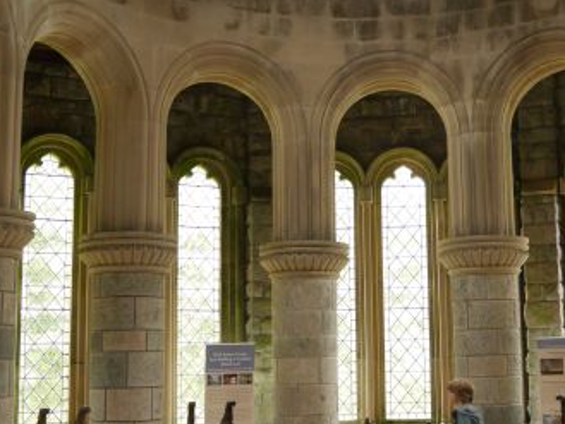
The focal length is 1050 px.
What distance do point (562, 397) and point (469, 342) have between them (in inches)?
48.9

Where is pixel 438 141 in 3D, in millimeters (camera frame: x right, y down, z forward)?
(2409, -1083, 15998)

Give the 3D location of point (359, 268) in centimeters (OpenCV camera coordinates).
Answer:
(117, 86, 1580)

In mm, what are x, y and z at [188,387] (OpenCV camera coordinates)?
(-1361, 2552, 15436)

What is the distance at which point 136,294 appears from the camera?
1191 cm

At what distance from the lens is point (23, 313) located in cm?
1481

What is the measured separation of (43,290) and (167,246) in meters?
3.64

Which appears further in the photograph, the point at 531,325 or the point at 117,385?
the point at 531,325

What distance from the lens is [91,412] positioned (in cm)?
1191

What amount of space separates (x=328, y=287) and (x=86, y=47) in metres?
3.99

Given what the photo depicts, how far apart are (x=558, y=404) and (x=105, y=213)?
225 inches

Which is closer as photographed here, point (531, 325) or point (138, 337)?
point (138, 337)

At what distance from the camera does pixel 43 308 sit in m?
15.0

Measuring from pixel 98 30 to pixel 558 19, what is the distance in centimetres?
540

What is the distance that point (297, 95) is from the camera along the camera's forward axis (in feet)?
42.8

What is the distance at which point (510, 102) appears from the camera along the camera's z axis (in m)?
12.8

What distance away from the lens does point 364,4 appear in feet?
43.5

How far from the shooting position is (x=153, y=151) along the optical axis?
12.2 m

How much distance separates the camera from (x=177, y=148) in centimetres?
1602

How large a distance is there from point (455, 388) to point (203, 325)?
7.11 metres

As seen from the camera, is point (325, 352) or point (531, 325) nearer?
point (325, 352)
